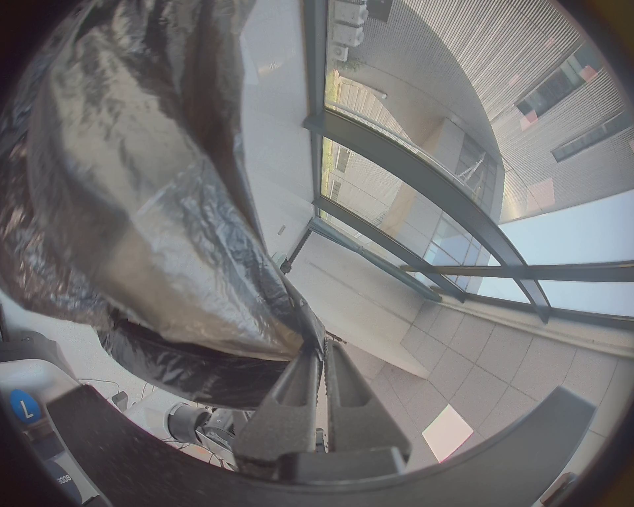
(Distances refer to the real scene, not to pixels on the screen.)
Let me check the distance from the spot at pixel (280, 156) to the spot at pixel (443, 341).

356 cm

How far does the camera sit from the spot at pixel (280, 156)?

92 cm

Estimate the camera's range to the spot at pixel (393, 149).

85 cm

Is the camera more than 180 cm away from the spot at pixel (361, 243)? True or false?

true

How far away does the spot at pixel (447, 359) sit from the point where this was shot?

209 cm

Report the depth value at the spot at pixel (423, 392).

208 cm

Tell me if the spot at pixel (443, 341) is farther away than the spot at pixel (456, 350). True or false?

true

